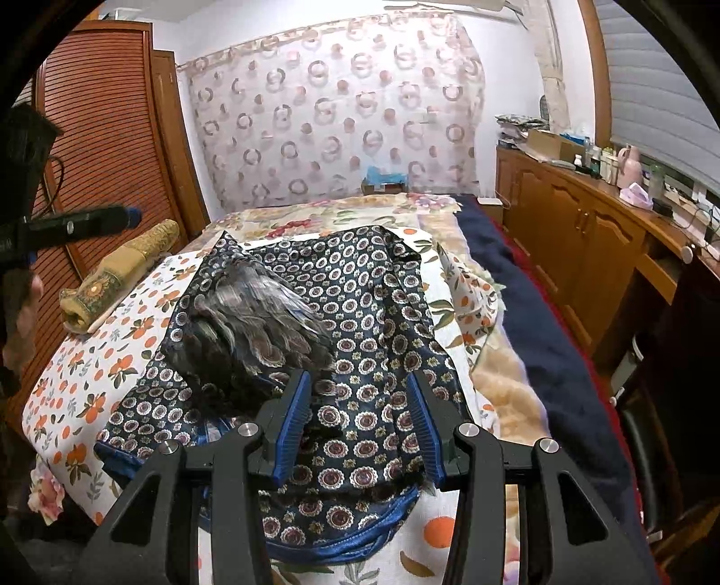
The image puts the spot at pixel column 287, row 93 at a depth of 165 cm.
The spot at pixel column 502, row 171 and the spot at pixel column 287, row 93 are 177 cm apart.
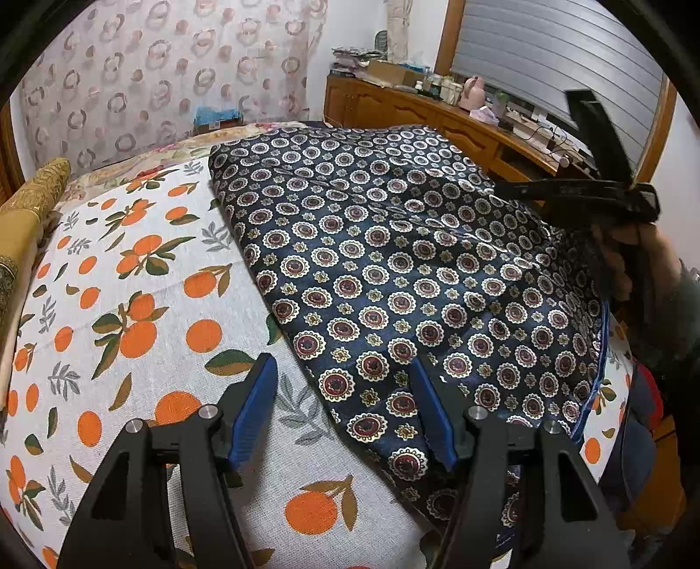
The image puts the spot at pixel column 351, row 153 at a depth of 24 cm.
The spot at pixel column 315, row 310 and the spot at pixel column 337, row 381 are 4 cm apart.
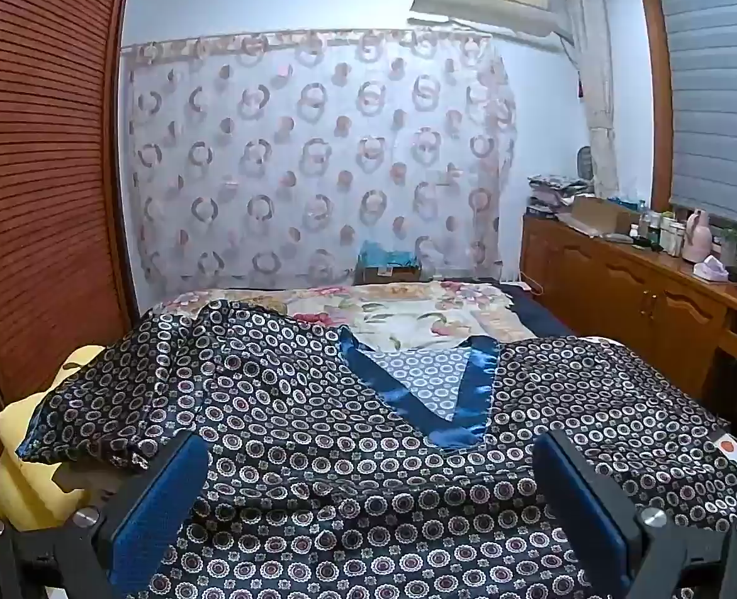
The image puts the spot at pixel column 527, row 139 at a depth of 222 cm.
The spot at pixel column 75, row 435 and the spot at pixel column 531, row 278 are 248 cm apart.
